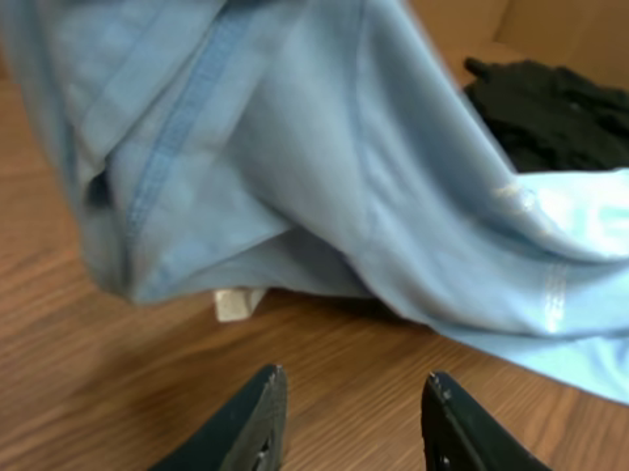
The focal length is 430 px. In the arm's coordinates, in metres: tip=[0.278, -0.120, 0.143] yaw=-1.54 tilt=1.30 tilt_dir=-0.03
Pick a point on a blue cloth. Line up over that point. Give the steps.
Blue cloth: pixel (275, 157)
Where the gripper would land: below the picture
Gap right in the picture ≈ -0.028 m
Gap up in the picture ≈ 0.071 m
Picture right, in the arm's axes = (cos(yaw), sin(yaw)) = (cos(-1.54), sin(-1.54)) = (0.031, -1.000)
Picture up, in the arm's axes = (-sin(yaw), cos(yaw)) = (1.000, 0.031)
Move = gap right × picture right + gap up × picture up = -0.028 × (0.031, -1.000) + 0.071 × (1.000, 0.031) = (0.070, 0.030) m
Target = tip + move = (0.278, -0.120) + (0.070, 0.030) = (0.348, -0.090) m
Distance to move = √(0.070² + 0.030²) = 0.076 m
Lined up before the move (within 0.02 m)? 0.076 ≥ 0.02, so no
